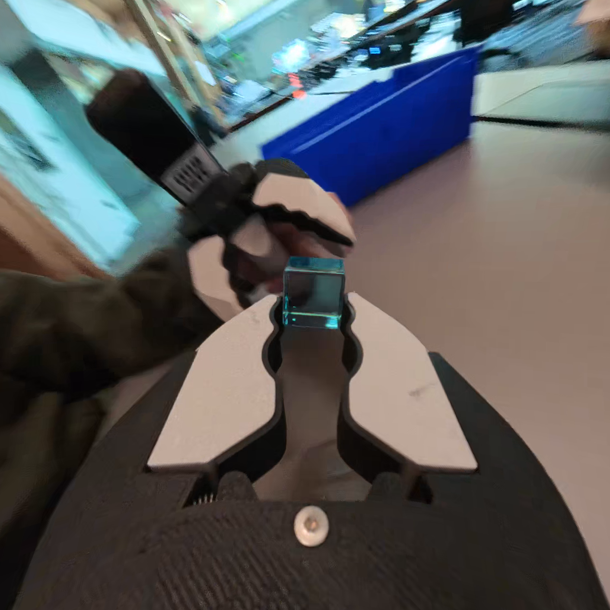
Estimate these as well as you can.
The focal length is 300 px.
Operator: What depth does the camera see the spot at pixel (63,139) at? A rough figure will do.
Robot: ~446 centimeters
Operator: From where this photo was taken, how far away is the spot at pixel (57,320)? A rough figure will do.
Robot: ~34 centimeters
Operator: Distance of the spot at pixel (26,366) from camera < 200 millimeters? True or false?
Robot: false
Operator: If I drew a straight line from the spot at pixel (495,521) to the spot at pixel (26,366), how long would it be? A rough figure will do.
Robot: ~44 centimeters
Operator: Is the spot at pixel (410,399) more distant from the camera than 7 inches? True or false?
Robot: false
